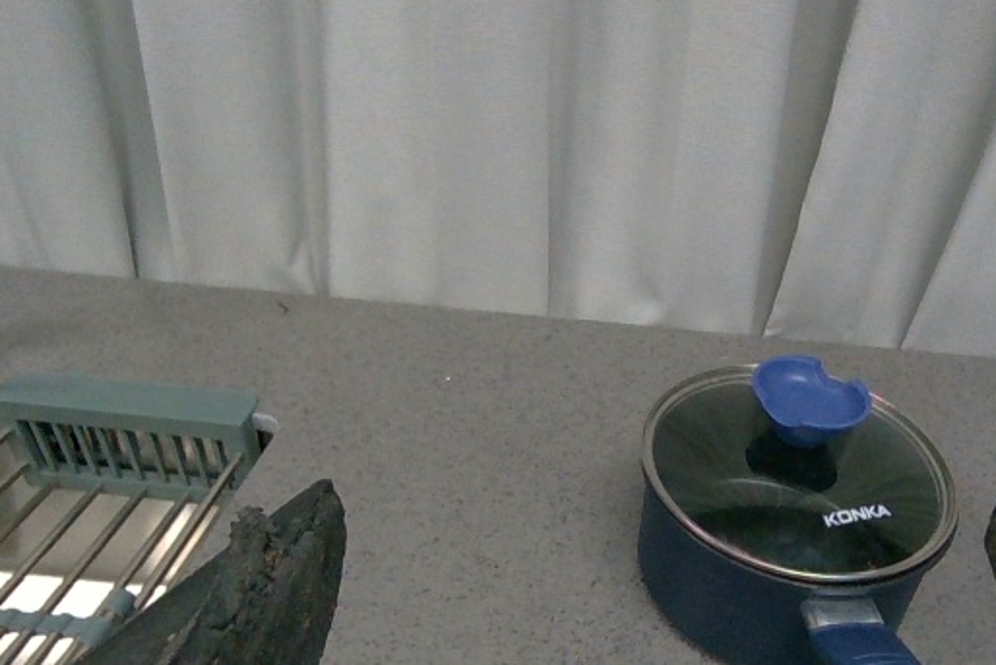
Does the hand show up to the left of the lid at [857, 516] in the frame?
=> yes
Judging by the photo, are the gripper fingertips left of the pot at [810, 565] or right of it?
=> left
